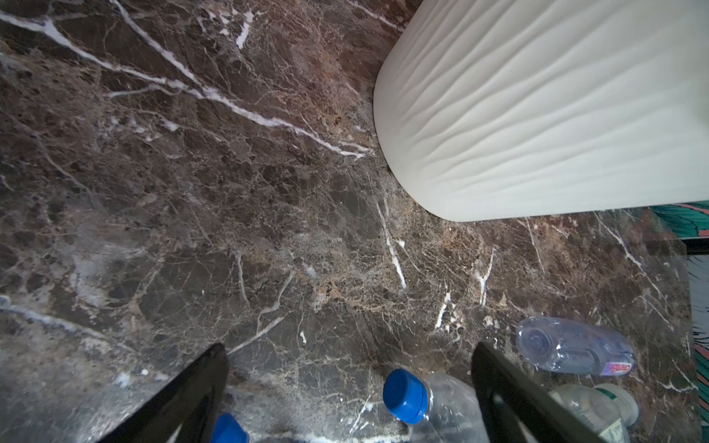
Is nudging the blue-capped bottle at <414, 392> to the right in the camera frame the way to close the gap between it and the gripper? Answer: no
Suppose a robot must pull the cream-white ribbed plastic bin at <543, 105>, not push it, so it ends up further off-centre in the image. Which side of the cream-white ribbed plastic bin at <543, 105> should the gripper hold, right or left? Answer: right
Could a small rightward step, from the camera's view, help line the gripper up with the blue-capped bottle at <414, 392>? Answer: yes
